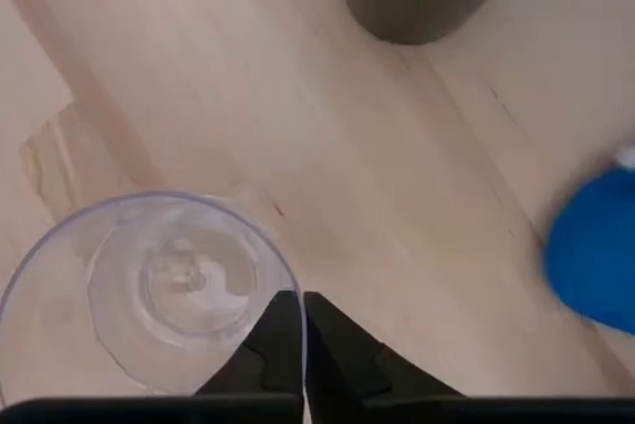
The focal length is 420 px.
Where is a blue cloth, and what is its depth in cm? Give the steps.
Position in the image: (616, 237)
Edge pixels: (614, 169), (614, 327)
Apparent size = 327 - 169 = 158 px
Actual size: about 6.4 cm
Depth = focal length * actual size / apparent size = 420 * 6.4 / 158 = 17.0 cm
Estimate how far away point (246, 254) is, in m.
0.18
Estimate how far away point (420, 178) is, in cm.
17.7
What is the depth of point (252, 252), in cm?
18.2
